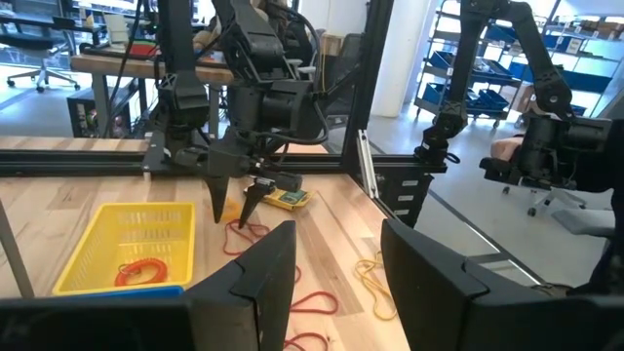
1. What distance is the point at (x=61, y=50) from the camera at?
3.48 m.
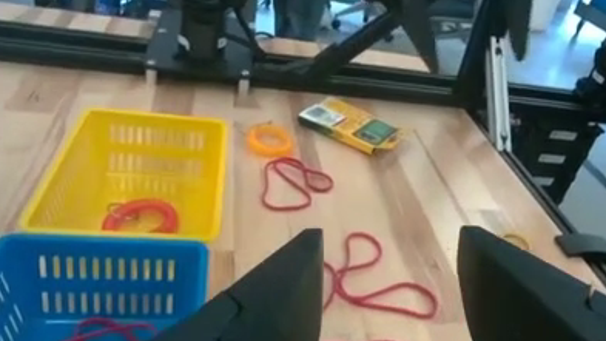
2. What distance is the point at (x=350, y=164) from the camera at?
0.52 m.
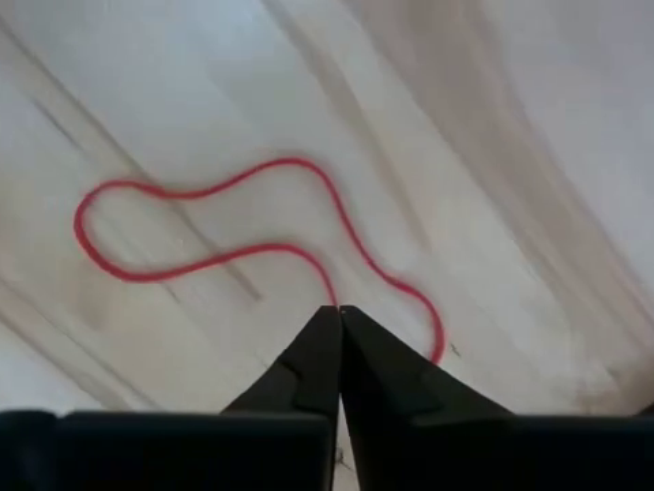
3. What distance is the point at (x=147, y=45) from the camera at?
0.12 m.
